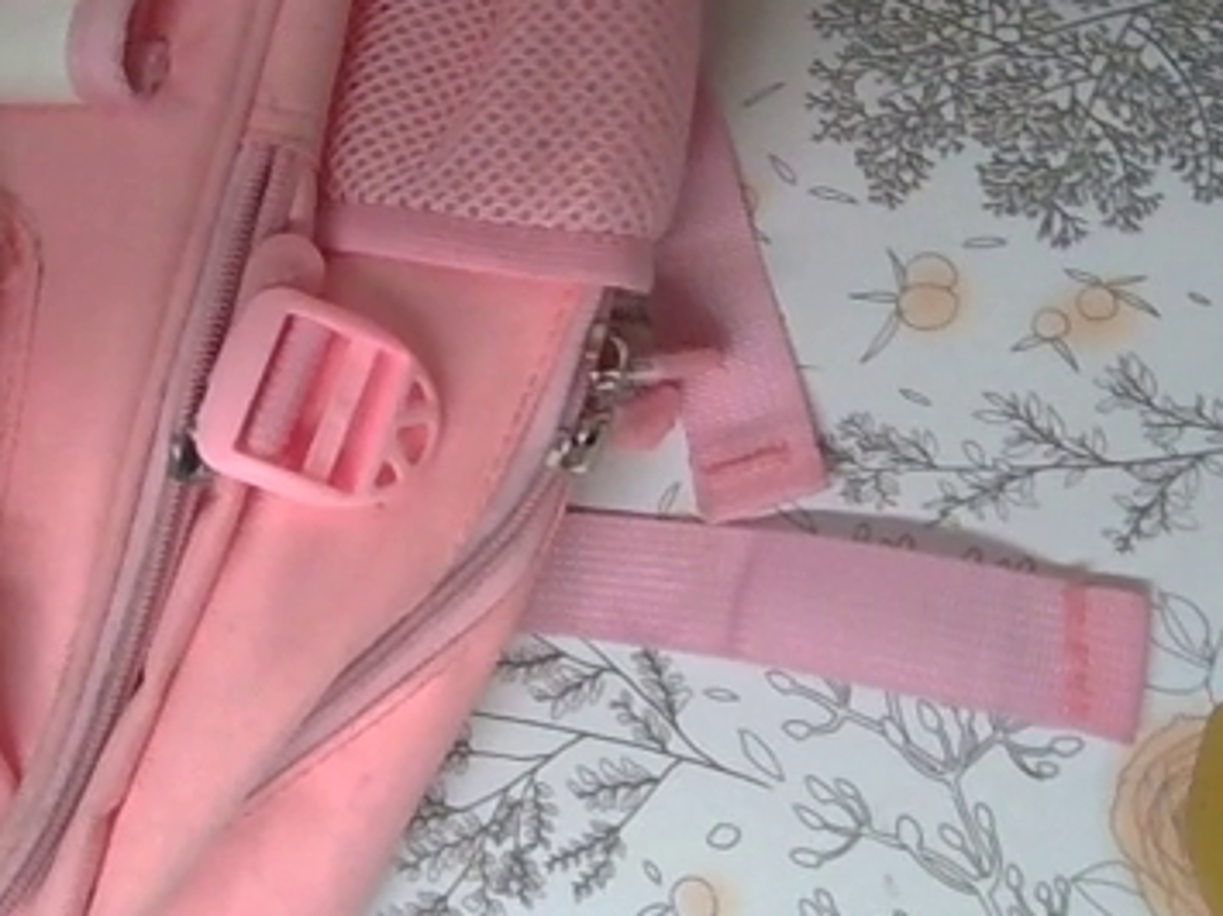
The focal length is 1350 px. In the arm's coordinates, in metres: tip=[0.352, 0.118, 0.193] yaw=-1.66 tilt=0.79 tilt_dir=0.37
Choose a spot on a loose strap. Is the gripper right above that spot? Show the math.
Loose strap: pixel (842, 611)
Going straight down, the gripper lands at: (898, 660)
Offset right in the image ≈ -0.009 m
Offset up in the image ≈ 0.009 m
Image right, in the arm's axes = (cos(yaw), sin(yaw)) = (cos(-1.66), sin(-1.66)) = (-0.089, -0.996)
Image up, in the arm's axes = (-sin(yaw), cos(yaw)) = (0.996, -0.089)
Move = offset right × image right + offset up × image up = -0.009 × (-0.089, -0.996) + 0.009 × (0.996, -0.089) = (0.010, 0.008) m
Target = tip + move = (0.352, 0.118) + (0.010, 0.008) = (0.362, 0.126) m
Distance to move = √(0.010² + 0.008²) = 0.013 m
Lined up (within 0.02 m)? 0.013 < 0.02, so yes
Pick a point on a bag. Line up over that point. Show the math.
Bag: pixel (87, 125)
Going straight down, the gripper lands at: (898, 660)
Offset right in the image ≈ -0.124 m
Offset up in the image ≈ 0.099 m
Image right, in the arm's axes = (cos(yaw), sin(yaw)) = (cos(-1.66), sin(-1.66)) = (-0.089, -0.996)
Image up, in the arm's axes = (-sin(yaw), cos(yaw)) = (0.996, -0.089)
Move = offset right × image right + offset up × image up = -0.124 × (-0.089, -0.996) + 0.099 × (0.996, -0.089) = (0.110, 0.115) m
Target = tip + move = (0.352, 0.118) + (0.110, 0.115) = (0.462, 0.233) m
Distance to move = √(0.110² + 0.115²) = 0.159 m
Lined up before the move (within 0.02 m)? 0.159 ≥ 0.02, so no
